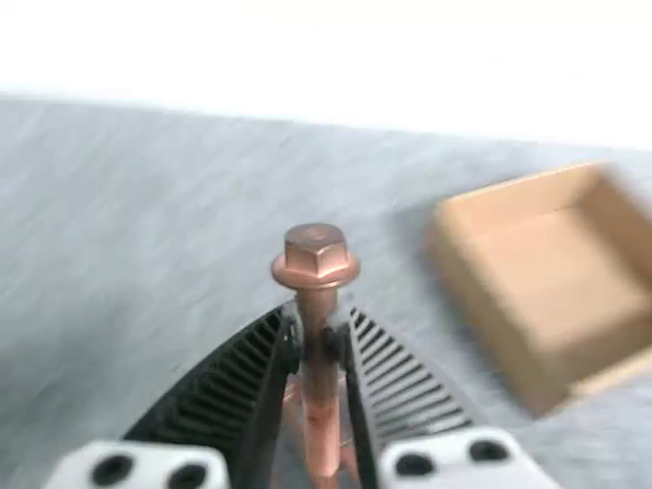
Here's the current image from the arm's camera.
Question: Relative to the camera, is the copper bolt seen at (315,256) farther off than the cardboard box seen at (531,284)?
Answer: No

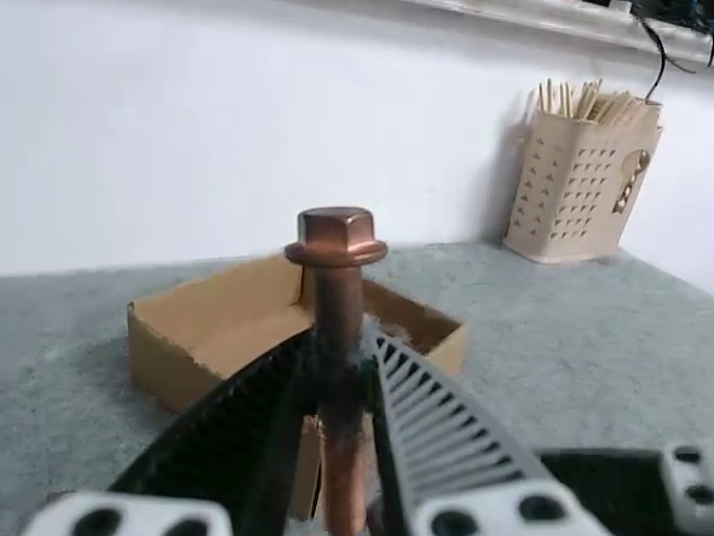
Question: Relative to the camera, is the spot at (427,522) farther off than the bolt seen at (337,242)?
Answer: No

